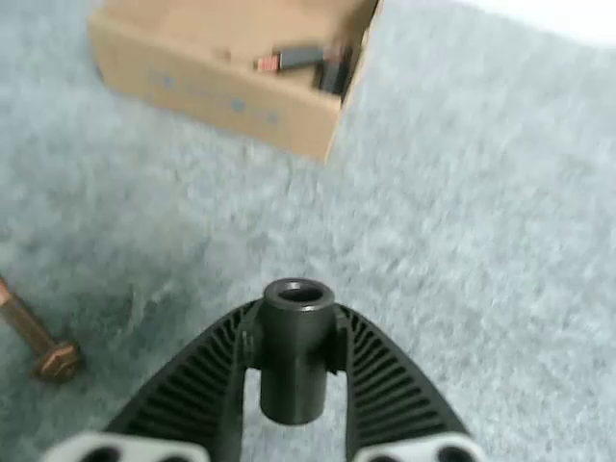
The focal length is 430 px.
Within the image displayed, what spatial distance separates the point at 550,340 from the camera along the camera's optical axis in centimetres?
25.2

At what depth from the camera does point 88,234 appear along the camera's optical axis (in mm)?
234

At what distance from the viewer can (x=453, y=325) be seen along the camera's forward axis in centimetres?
24.5

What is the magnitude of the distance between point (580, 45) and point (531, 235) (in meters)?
0.243

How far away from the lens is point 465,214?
0.289 m

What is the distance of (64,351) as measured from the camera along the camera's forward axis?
0.196 meters

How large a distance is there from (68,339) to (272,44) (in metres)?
0.245

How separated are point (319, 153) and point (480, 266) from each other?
4.89 inches

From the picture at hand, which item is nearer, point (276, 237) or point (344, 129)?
point (276, 237)

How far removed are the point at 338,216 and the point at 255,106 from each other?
0.083m

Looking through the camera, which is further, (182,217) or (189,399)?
(182,217)

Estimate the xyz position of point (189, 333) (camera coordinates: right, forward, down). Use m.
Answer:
(-0.065, 0.217, 0.051)

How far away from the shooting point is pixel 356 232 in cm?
26.6

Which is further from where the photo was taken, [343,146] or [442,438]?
[343,146]

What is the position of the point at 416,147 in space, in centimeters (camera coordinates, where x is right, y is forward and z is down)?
(7.0, 31.1, -6.0)

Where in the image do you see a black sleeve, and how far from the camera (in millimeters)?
(294, 351), 113 millimeters

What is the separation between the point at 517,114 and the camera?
34.8cm

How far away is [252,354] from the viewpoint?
0.366ft
